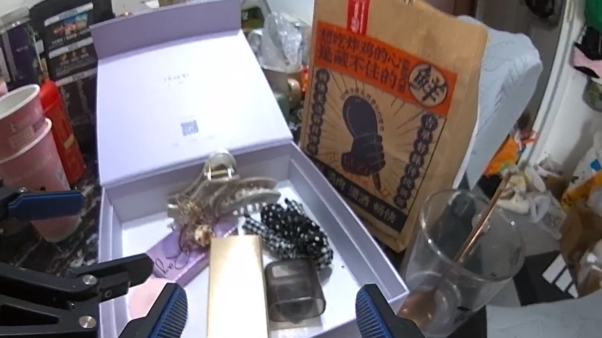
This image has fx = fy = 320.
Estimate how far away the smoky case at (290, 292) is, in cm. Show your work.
True span: about 4.3 cm
Edge pixels: (267, 295), (322, 290)
Span in pixels = sqrt((322 - 267)^2 + (295 - 290)^2) = 55 px
Depth = focal length * true span / span in pixels = 320 * 4.3 / 55 = 25.0 cm
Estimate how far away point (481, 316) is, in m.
0.24
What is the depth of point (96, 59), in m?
0.38
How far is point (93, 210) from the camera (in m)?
0.36
